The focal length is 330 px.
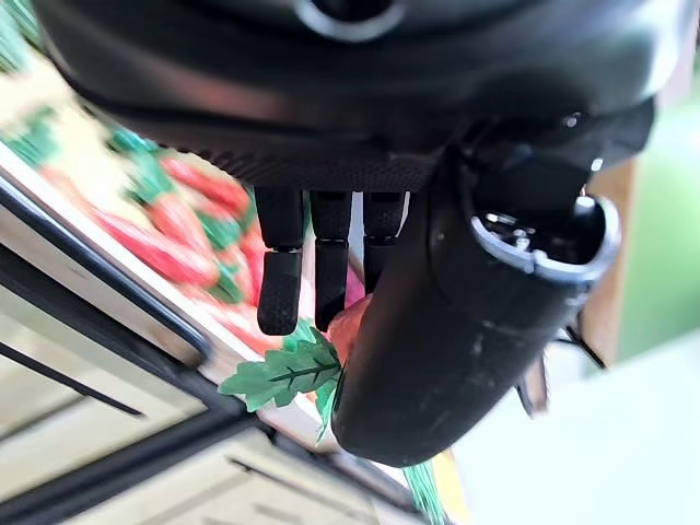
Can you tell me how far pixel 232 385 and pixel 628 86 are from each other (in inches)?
5.79

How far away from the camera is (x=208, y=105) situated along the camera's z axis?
0.153ft

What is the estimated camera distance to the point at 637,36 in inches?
1.45

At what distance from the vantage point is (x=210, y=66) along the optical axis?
0.136 feet

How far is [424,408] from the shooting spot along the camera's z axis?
0.233 ft

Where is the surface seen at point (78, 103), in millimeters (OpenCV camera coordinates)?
(-307, -183, 350)

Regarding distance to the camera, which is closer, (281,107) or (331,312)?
(281,107)

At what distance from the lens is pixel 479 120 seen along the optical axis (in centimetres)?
4.7

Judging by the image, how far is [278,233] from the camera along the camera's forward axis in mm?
137

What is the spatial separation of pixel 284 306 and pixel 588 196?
11.6 cm

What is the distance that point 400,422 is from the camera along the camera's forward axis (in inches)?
2.98

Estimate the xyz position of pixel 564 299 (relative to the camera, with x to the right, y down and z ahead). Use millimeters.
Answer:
(29, 3, 50)

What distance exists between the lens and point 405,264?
0.060 m

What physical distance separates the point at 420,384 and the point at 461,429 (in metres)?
0.017

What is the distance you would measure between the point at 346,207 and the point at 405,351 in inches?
3.36

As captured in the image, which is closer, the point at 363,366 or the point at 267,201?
the point at 363,366

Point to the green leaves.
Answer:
(287, 373)

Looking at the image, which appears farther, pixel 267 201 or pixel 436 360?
pixel 267 201
